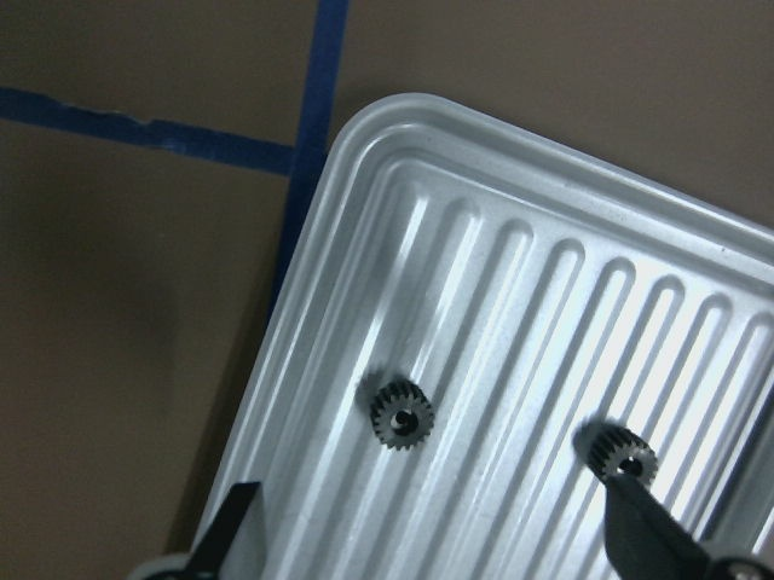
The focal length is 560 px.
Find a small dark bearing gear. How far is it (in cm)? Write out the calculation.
Position in the image: (402, 410)
Opposite edges: (385, 387), (416, 443)
Size in pixels = sqrt((416 - 385)^2 + (443 - 387)^2) = 64 px
True size ≈ 2.2 cm
Distance from the camera = focal length * true size / size in pixels = 560 * 2.2 / 64 = 19.2 cm
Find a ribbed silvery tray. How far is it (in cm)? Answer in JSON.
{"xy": [481, 262], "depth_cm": 19.6}
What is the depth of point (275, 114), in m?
0.184
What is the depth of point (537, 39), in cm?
18.6
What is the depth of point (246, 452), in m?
0.201
